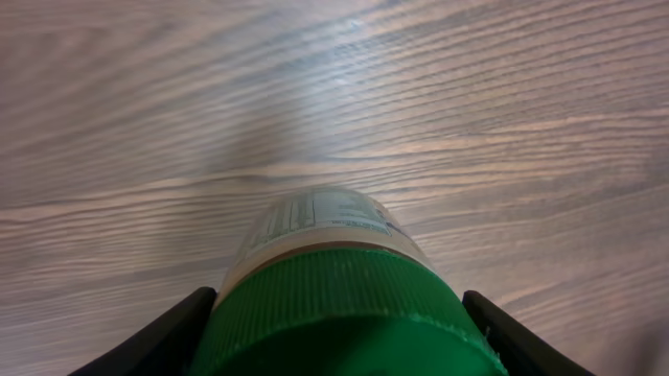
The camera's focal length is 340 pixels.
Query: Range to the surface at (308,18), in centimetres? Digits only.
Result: 26.8
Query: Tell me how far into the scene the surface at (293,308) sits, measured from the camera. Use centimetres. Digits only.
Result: 6.1
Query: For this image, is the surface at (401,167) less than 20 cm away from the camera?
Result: No.
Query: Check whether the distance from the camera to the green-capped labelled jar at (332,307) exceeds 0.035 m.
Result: Yes.
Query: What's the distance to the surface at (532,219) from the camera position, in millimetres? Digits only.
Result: 325
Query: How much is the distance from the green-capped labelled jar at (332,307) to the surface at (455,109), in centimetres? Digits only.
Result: 27.3
